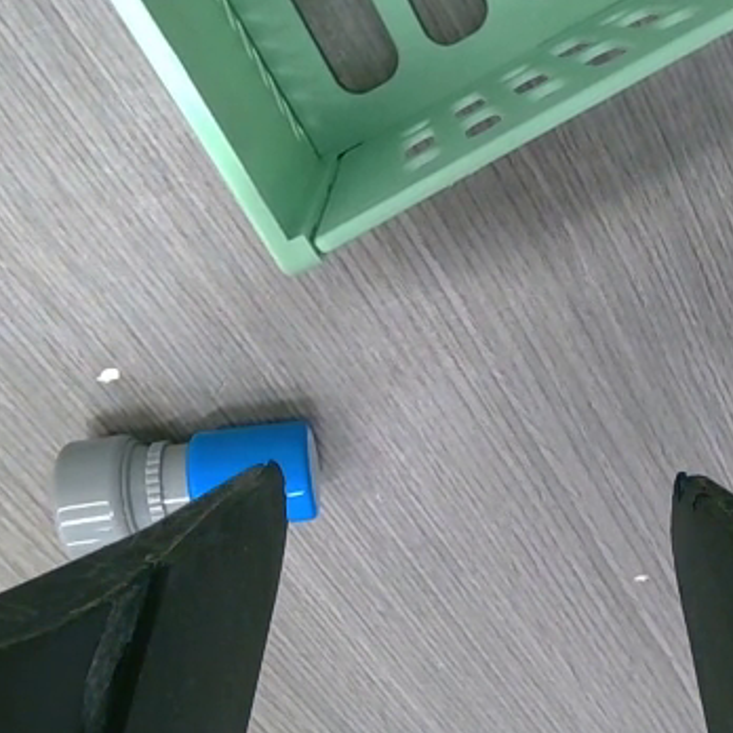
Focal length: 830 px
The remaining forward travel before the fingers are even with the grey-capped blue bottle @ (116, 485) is 31 mm.
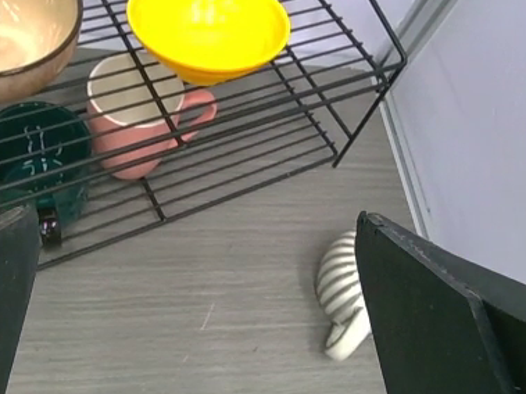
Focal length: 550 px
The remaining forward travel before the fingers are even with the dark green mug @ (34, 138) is 230 mm.
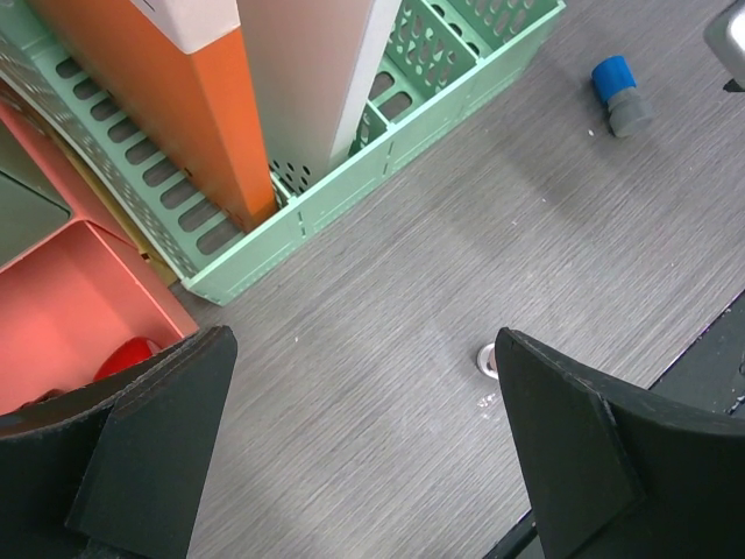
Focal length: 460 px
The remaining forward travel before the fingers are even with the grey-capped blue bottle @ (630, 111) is 268 mm.
